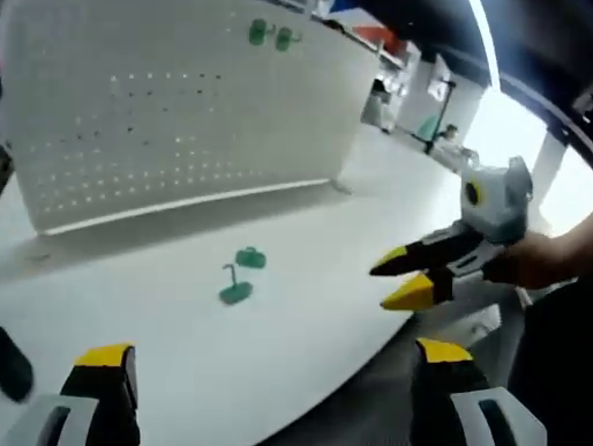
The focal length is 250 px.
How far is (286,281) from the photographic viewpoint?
13.62 inches

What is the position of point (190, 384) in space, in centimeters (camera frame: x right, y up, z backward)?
(-10.3, -16.4, -19.3)

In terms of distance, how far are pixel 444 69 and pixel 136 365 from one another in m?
2.665

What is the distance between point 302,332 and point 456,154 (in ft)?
13.164

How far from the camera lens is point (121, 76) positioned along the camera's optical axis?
213 mm

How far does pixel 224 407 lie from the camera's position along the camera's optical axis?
0.608ft

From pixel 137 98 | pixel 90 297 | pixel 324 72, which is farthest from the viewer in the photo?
pixel 324 72

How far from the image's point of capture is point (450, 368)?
0.233 feet

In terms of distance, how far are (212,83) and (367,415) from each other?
19.17 inches

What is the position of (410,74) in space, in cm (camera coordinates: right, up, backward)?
(238.4, 299.7, -394.4)

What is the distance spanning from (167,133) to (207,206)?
15.8cm

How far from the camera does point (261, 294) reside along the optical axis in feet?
1.033

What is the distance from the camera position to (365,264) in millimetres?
430

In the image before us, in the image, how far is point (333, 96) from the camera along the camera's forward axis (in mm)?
485

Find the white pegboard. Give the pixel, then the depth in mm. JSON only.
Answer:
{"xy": [163, 98], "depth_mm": 275}

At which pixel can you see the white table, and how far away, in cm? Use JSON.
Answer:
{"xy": [129, 307], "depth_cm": 23.1}

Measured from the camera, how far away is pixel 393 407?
0.731 ft

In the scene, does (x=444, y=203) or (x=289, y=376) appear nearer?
(x=289, y=376)

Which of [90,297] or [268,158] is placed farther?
[268,158]
